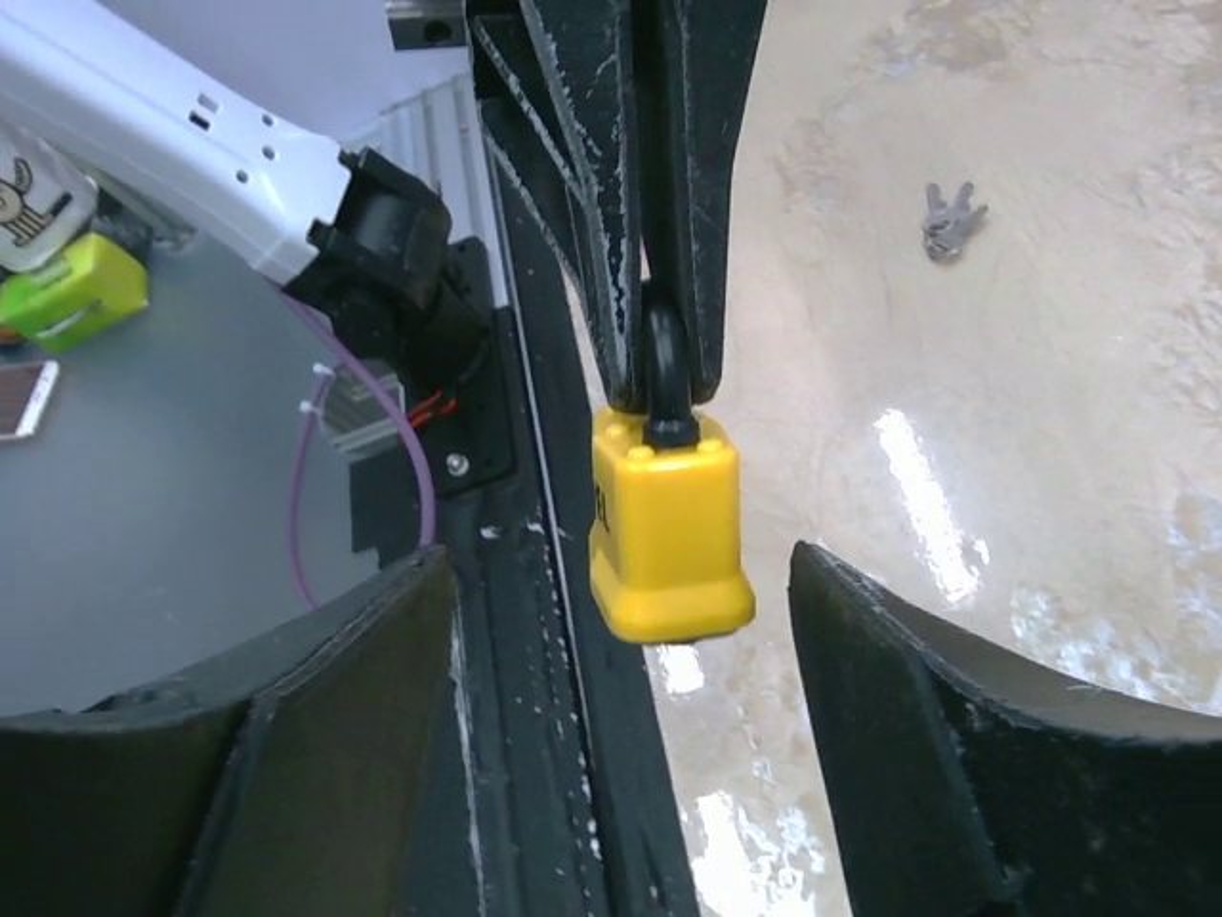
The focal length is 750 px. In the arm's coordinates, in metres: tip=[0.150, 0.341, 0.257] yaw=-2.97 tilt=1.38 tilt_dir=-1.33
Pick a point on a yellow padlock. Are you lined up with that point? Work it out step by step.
Yellow padlock: pixel (669, 581)
Where the gripper would land, going straight down: (619, 560)
Gap right in the picture ≈ 0.013 m
Gap up in the picture ≈ -0.008 m
Picture right, in the arm's axes = (cos(yaw), sin(yaw)) = (cos(-2.97), sin(-2.97)) = (-0.985, -0.171)
Picture up, in the arm's axes = (-sin(yaw), cos(yaw)) = (0.171, -0.985)
Move = gap right · picture right + gap up · picture up = 0.013 · (-0.985, -0.171) + (-0.008) · (0.171, -0.985) = (-0.014, 0.006) m
Goal = tip + move = (0.150, 0.341) + (-0.014, 0.006) = (0.136, 0.347) m
Length of the move = √((-0.014)² + 0.006²) = 0.015 m
Lined up (within 0.02 m)? 0.015 < 0.02, so yes
